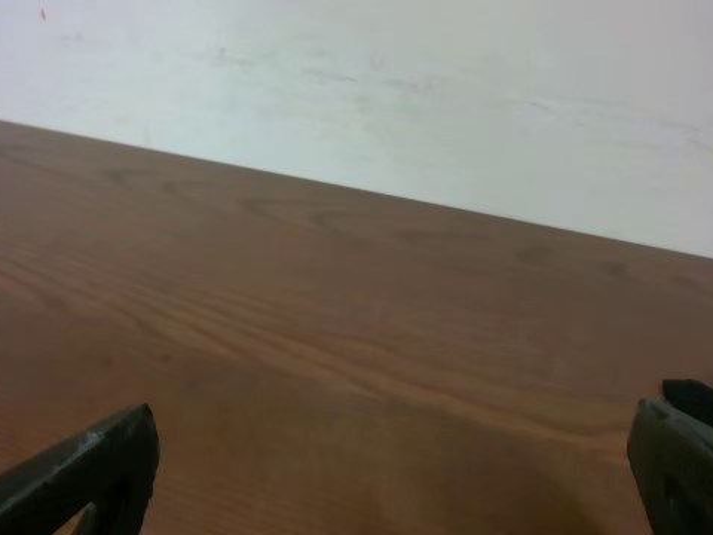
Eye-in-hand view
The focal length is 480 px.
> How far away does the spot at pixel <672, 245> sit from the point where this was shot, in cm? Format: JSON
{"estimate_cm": 53}
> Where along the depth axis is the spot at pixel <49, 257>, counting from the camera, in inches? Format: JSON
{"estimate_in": 18}
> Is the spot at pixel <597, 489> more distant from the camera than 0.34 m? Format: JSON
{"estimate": false}
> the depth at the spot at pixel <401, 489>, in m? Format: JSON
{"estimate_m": 0.27}
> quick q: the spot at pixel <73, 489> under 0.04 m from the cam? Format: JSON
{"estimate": false}
